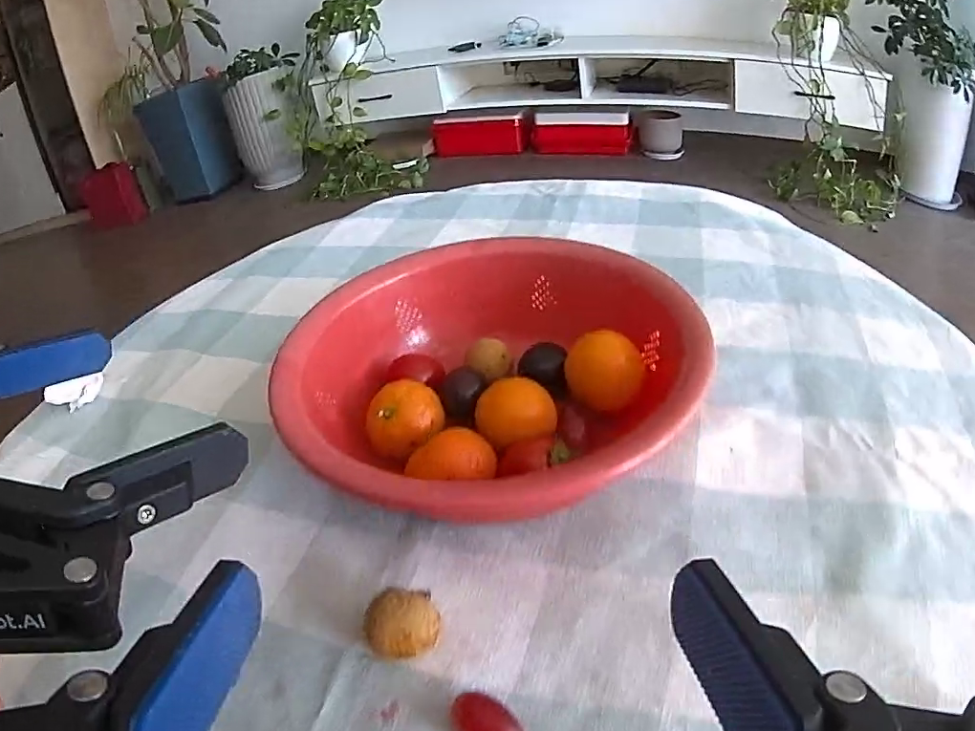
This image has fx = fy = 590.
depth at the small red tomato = 16.9 cm
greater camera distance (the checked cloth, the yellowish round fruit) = the checked cloth
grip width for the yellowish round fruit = 2.8 cm
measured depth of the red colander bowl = 26.7 cm
